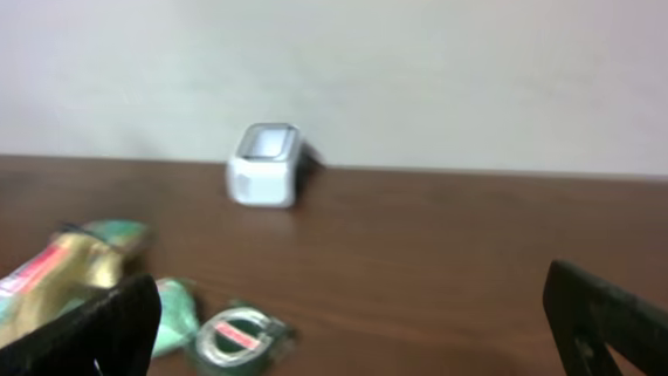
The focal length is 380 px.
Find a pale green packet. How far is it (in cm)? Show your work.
Location: (178, 325)
Edges: (174, 349), (179, 280)
Size in the image = sqrt((179 - 174)^2 + (349 - 280)^2) = 69 px
Actual size: about 6.2 cm
Distance = focal length * actual size / size in the image = 380 * 6.2 / 69 = 34.1 cm
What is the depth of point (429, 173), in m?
0.601
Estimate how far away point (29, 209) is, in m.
0.579
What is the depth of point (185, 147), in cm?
70.8
